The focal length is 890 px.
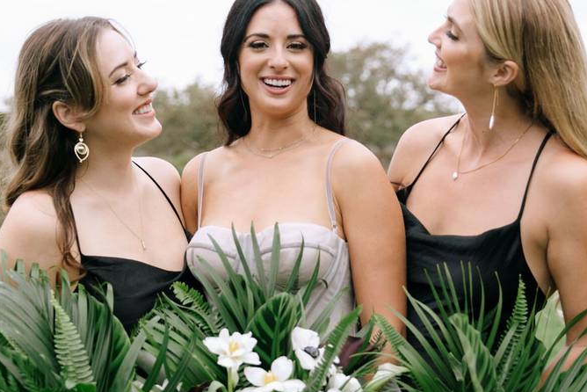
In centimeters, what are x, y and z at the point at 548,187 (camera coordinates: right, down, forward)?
(95, -3, 337)

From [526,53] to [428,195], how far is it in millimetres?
737

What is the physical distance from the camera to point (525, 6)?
343cm

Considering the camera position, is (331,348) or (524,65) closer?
(331,348)

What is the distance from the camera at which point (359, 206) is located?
367 centimetres

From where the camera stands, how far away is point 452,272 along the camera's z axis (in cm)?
349

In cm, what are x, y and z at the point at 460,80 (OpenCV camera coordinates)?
(67, -47, 361)

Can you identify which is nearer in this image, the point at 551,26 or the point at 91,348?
the point at 91,348

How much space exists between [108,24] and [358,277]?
161 cm

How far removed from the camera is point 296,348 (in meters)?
2.63

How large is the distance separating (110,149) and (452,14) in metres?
1.64

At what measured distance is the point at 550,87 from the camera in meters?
3.47

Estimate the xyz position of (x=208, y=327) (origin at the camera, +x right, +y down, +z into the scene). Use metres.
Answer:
(-0.28, 0.43, 2.93)

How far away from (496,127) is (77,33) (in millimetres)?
1849

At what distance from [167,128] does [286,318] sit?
19.1 meters

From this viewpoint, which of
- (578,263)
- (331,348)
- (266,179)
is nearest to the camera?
(331,348)

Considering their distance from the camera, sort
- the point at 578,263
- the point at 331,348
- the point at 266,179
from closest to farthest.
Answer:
1. the point at 331,348
2. the point at 578,263
3. the point at 266,179

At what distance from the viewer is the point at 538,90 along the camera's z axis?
3.51 meters

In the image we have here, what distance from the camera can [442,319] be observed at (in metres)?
3.60

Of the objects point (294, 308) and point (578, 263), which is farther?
point (578, 263)

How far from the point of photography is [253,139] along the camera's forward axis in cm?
422

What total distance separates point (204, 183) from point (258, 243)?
62 cm

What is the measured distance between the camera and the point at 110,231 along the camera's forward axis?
3891mm
